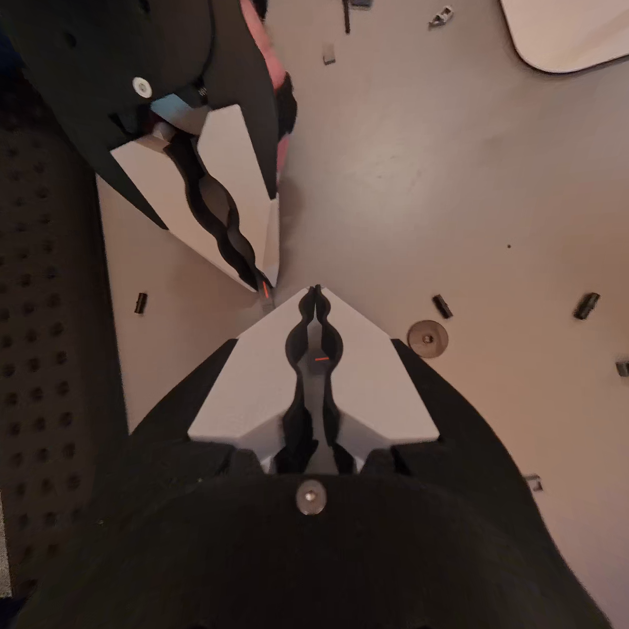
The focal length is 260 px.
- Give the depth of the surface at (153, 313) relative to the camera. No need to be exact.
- 0.20 m, roughly.
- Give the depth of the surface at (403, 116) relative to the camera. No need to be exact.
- 0.18 m, roughly.
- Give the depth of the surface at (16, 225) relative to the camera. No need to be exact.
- 0.21 m, roughly.
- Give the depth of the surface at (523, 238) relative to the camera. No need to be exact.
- 0.16 m, roughly.
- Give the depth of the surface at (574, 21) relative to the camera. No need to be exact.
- 0.16 m, roughly.
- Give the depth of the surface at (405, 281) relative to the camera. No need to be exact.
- 0.17 m, roughly.
